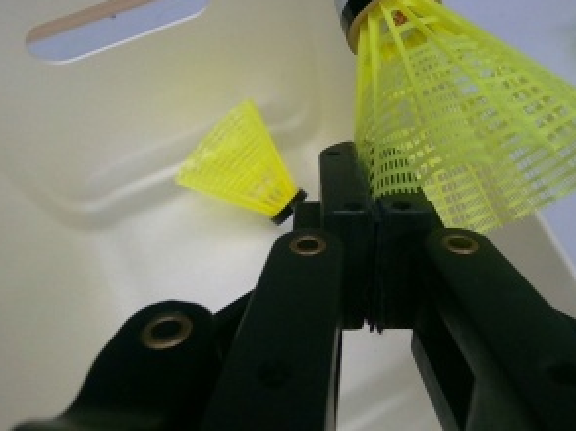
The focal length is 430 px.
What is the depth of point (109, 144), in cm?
25.3
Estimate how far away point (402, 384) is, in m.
0.24
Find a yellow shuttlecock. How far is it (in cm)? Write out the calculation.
Location: (234, 170)
Opposite edges: (206, 135), (287, 216)
Span in pixels = sqrt((287 - 206)**2 + (216 - 135)**2) = 115 px
True span ~ 6.4 cm
Depth = focal length * true span / span in pixels = 430 * 6.4 / 115 = 23.9 cm
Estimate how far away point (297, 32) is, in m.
0.23
